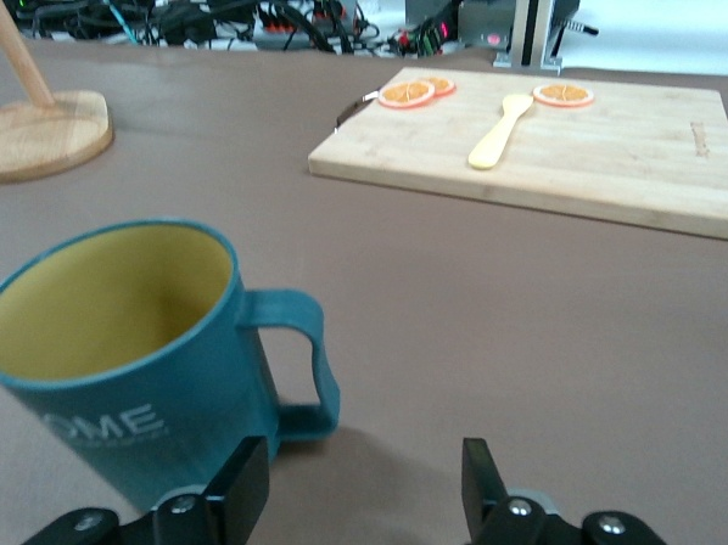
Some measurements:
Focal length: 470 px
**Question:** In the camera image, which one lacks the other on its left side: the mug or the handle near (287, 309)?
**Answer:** the mug

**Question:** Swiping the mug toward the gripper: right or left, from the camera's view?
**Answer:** right

